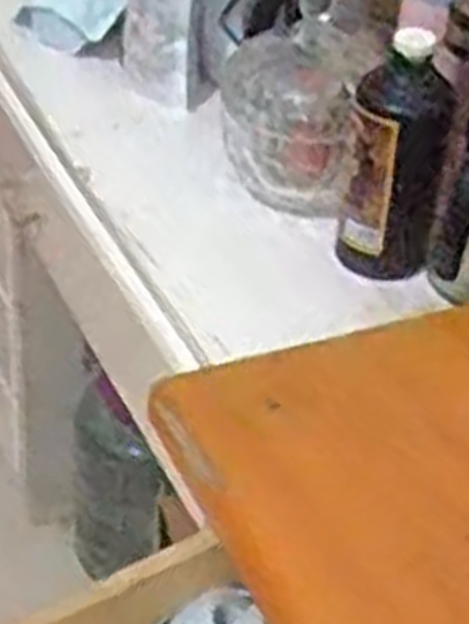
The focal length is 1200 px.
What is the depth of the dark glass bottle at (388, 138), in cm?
86.2
